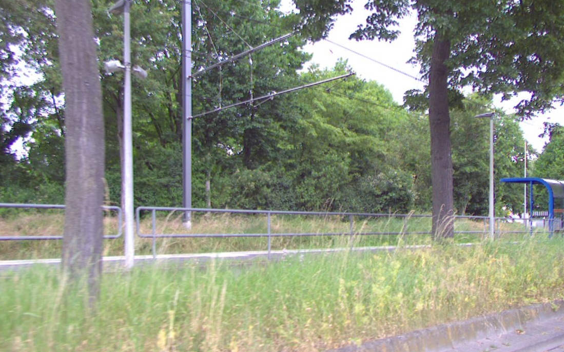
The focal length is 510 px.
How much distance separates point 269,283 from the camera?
5.21 m

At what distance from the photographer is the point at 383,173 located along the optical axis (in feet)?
111

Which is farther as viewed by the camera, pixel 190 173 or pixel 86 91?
pixel 190 173

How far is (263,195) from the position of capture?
25983 mm

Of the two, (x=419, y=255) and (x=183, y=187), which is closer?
(x=419, y=255)

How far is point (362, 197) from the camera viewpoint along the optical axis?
31.1m

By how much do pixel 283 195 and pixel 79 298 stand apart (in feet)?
75.8

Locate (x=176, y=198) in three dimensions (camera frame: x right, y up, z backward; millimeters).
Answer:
(-4854, -989, -23519)

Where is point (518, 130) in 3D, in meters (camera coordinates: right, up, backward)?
(22.19, 4.03, -47.89)

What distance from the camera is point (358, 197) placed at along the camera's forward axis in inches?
1222

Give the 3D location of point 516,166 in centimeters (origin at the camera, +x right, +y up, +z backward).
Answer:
(2147, 84, -4666)

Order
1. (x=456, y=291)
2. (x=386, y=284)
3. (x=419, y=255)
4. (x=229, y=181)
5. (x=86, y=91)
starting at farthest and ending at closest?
(x=229, y=181) → (x=419, y=255) → (x=456, y=291) → (x=386, y=284) → (x=86, y=91)

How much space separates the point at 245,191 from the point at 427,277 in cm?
1938

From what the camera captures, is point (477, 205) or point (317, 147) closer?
point (317, 147)

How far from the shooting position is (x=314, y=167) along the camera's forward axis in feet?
94.2

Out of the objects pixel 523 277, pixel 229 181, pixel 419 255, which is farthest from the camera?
pixel 229 181

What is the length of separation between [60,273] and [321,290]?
8.15 ft

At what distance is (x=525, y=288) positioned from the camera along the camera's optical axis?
717cm

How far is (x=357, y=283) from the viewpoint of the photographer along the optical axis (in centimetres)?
590

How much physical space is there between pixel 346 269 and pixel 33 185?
21.8 metres

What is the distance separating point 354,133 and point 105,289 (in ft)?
83.0

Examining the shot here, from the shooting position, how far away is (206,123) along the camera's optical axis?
24302 mm

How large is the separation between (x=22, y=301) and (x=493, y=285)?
5.53 meters
